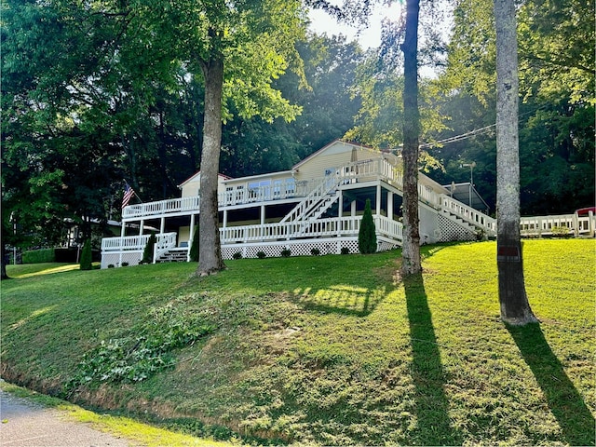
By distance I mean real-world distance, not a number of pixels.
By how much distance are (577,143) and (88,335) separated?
36.8m

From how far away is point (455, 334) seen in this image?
649 centimetres

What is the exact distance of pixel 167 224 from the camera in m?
28.6

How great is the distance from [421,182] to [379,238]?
878 cm

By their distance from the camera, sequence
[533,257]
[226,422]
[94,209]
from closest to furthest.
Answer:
[226,422] < [533,257] < [94,209]

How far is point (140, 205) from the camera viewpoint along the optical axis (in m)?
26.6

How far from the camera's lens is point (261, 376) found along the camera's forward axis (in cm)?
607

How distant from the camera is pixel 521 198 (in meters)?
35.5

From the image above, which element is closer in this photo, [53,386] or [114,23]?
[53,386]

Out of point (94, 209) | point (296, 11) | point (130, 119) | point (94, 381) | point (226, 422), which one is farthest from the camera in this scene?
point (94, 209)

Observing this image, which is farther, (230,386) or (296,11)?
(296,11)

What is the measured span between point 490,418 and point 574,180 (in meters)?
32.1

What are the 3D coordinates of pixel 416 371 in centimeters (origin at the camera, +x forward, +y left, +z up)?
(564, -150, -186)

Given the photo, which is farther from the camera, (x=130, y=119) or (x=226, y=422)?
(x=130, y=119)

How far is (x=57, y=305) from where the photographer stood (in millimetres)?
12266

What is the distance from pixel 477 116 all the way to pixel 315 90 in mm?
14196

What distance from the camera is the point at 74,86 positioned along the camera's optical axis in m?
17.1

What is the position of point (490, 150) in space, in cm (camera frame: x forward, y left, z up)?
(3419, -1470, 559)

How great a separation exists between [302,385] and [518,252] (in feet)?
12.6

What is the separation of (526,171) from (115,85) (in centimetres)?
2929

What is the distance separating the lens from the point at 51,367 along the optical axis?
27.1 feet

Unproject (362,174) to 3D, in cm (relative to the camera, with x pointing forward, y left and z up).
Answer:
(1797, -260, 196)

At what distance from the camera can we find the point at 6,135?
21.2 meters
